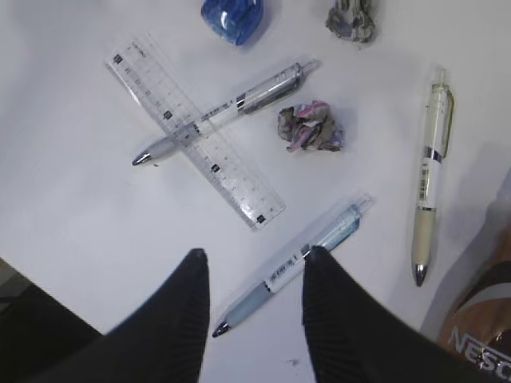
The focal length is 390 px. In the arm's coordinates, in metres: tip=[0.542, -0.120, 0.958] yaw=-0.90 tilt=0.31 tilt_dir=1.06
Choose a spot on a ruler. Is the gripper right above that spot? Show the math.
Ruler: pixel (192, 128)
Spot straight below the gripper: (276, 179)
Error right in the picture ≈ -0.060 m
Error up in the picture ≈ 0.037 m
Picture right, in the arm's axes = (cos(yaw), sin(yaw)) = (cos(-0.90), sin(-0.90)) = (0.622, -0.783)
Picture up, in the arm's axes = (-sin(yaw), cos(yaw)) = (0.783, 0.622)
Move = error right × picture right + error up × picture up = -0.060 × (0.622, -0.783) + 0.037 × (0.783, 0.622) = (-0.008, 0.070) m
Target = tip + move = (0.542, -0.120) + (-0.008, 0.070) = (0.534, -0.050) m
Distance to move = √((-0.008)² + 0.070²) = 0.070 m
Lined up (within 0.02 m)? 0.070 ≥ 0.02, so no
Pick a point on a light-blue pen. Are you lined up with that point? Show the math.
Light-blue pen: pixel (295, 264)
Spot straight below the gripper: (276, 179)
Error right in the picture ≈ 0.014 m
Error up in the picture ≈ -0.057 m
Picture right, in the arm's axes = (cos(yaw), sin(yaw)) = (cos(-0.90), sin(-0.90)) = (0.622, -0.783)
Picture up, in the arm's axes = (-sin(yaw), cos(yaw)) = (0.783, 0.622)
Move = error right × picture right + error up × picture up = 0.014 × (0.622, -0.783) + (-0.057) × (0.783, 0.622) = (-0.036, -0.046) m
Target = tip + move = (0.542, -0.120) + (-0.036, -0.046) = (0.506, -0.166) m
Distance to move = √((-0.036)² + (-0.046)²) = 0.058 m
Lined up (within 0.02 m)? 0.058 ≥ 0.02, so no
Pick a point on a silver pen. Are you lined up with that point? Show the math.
Silver pen: pixel (224, 112)
Spot straight below the gripper: (276, 179)
Error right in the picture ≈ -0.036 m
Error up in the picture ≈ 0.049 m
Picture right, in the arm's axes = (cos(yaw), sin(yaw)) = (cos(-0.90), sin(-0.90)) = (0.622, -0.783)
Picture up, in the arm's axes = (-sin(yaw), cos(yaw)) = (0.783, 0.622)
Move = error right × picture right + error up × picture up = -0.036 × (0.622, -0.783) + 0.049 × (0.783, 0.622) = (0.016, 0.059) m
Target = tip + move = (0.542, -0.120) + (0.016, 0.059) = (0.558, -0.061) m
Distance to move = √(0.016² + 0.059²) = 0.061 m
Lined up (within 0.02 m)? 0.061 ≥ 0.02, so no
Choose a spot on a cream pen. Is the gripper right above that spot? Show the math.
Cream pen: pixel (430, 176)
Spot straight below the gripper: (276, 179)
Error right in the picture ≈ 0.104 m
Error up in the picture ≈ 0.004 m
Picture right, in the arm's axes = (cos(yaw), sin(yaw)) = (cos(-0.90), sin(-0.90)) = (0.622, -0.783)
Picture up, in the arm's axes = (-sin(yaw), cos(yaw)) = (0.783, 0.622)
Move = error right × picture right + error up × picture up = 0.104 × (0.622, -0.783) + 0.004 × (0.783, 0.622) = (0.068, -0.079) m
Target = tip + move = (0.542, -0.120) + (0.068, -0.079) = (0.610, -0.199) m
Distance to move = √(0.068² + (-0.079)²) = 0.104 m
Lined up (within 0.02 m)? 0.104 ≥ 0.02, so no
